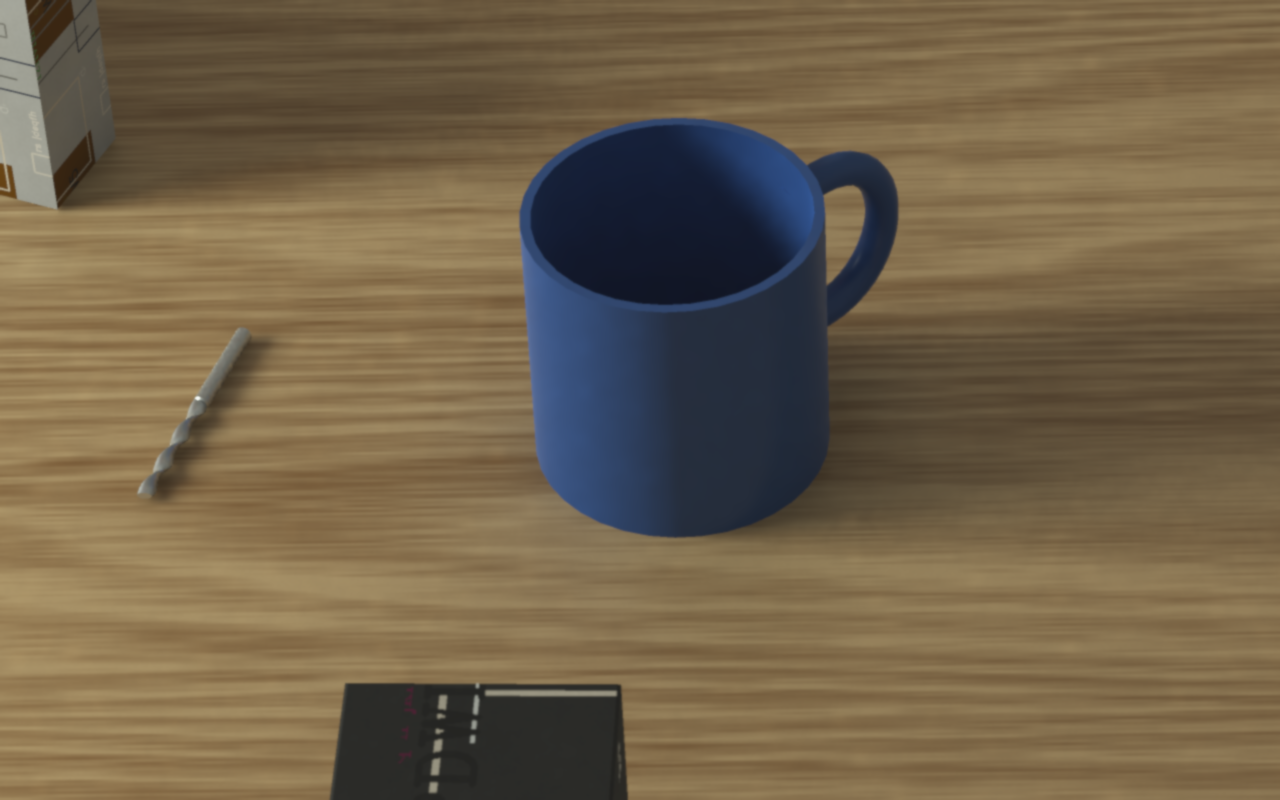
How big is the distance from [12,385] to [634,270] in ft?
0.612

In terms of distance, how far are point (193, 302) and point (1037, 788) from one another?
31.7 cm

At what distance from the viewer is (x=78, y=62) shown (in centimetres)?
144.4

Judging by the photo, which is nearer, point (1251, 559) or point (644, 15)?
point (1251, 559)

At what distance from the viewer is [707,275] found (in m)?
1.377

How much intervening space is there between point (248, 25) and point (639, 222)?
21.4cm

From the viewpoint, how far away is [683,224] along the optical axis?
53.76 inches

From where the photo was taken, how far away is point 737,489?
1328mm

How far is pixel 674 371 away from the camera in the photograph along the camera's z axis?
4.248 feet

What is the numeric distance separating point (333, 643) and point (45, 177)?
21.6 centimetres

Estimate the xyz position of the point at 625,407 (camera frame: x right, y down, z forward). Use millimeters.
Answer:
(-4, 2, 1307)

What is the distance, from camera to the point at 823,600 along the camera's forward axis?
1314mm

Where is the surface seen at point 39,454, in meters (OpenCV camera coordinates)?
(-0.173, 0.016, 1.373)

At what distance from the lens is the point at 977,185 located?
1447 millimetres

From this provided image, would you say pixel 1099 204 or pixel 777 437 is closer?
pixel 777 437

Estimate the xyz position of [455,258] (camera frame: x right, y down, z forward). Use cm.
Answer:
(-5.5, -4.2, 143.1)

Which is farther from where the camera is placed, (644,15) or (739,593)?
(644,15)

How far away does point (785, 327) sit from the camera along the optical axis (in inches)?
51.22

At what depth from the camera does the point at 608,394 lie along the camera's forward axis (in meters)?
1.306

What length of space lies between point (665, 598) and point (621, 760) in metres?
0.249

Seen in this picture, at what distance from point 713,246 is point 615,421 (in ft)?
0.266
